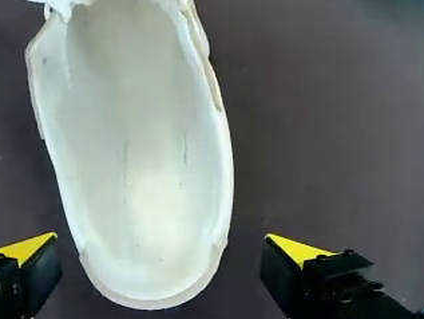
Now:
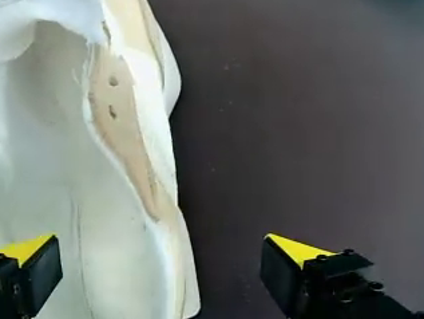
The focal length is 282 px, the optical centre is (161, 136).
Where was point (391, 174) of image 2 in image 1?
[383, 139]
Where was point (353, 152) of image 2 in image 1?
[349, 116]
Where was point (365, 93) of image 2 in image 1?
[357, 70]
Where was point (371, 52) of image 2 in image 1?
[361, 39]
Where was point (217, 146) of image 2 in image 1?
[237, 104]
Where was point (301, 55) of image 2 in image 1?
[303, 37]
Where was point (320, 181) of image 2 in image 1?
[323, 138]
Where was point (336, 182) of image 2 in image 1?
[336, 140]
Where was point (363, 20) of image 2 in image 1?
[354, 14]
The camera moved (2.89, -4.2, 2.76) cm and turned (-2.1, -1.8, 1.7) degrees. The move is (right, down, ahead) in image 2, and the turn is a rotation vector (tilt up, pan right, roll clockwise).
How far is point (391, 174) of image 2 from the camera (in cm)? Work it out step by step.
Match in image 1: (383, 139)
Lens distortion: too large to triangulate
Depth ≈ 17.0 cm
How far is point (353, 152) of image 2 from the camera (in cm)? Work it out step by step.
Match in image 1: (349, 116)
Lens distortion: too large to triangulate
Depth ≈ 17.7 cm
